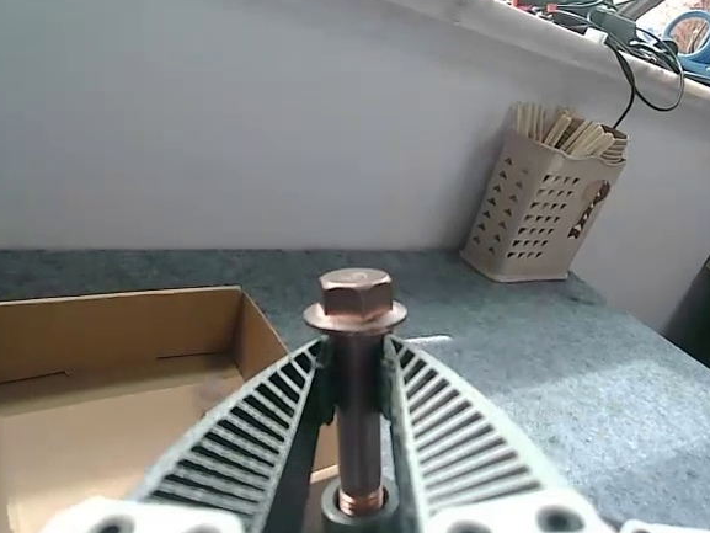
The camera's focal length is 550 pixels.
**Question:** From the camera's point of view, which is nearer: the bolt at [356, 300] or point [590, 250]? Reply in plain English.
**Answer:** The bolt at [356, 300] sits closer.

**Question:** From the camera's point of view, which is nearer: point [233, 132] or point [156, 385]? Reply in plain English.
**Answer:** Point [156, 385] sits closer.

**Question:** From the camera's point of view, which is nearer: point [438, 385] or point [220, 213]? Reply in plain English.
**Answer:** Point [438, 385] sits closer.

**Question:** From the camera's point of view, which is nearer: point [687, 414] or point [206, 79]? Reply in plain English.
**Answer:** Point [206, 79] sits closer.

